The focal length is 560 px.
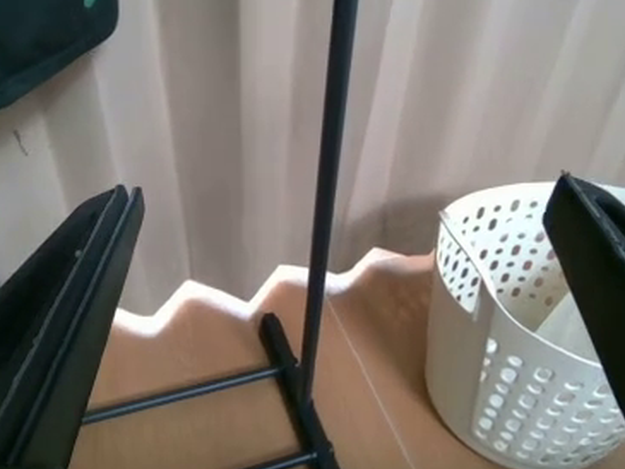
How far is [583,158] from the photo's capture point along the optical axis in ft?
3.938

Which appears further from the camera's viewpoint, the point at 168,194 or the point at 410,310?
the point at 410,310

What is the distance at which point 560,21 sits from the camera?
36.89 inches

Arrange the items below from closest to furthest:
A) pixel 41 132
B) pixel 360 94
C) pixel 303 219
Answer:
pixel 41 132 < pixel 360 94 < pixel 303 219

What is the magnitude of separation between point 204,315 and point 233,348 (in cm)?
9.8

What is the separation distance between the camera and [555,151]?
115.9 cm

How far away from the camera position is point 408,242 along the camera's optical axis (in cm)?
119.7

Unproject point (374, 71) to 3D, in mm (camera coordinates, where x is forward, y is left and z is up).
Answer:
(864, -95, 254)

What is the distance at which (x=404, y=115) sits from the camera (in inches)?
38.28

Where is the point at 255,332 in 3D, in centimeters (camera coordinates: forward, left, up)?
(105.2, 10.6, -18.2)

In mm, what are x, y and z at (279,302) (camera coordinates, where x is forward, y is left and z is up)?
(1117, 65, -132)

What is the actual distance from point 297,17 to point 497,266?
55.9 centimetres

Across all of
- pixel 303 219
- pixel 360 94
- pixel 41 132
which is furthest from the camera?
pixel 303 219

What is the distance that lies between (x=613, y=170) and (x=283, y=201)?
0.766 meters

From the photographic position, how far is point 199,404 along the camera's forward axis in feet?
3.050

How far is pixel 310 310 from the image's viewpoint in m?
0.757

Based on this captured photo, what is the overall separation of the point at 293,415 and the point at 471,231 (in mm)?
421

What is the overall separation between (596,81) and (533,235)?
1.088 feet

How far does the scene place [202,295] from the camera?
1093 millimetres

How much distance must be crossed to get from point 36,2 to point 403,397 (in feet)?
2.630

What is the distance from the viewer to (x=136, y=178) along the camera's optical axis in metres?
0.825

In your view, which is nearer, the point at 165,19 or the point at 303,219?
the point at 165,19

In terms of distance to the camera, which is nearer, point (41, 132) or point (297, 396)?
point (41, 132)
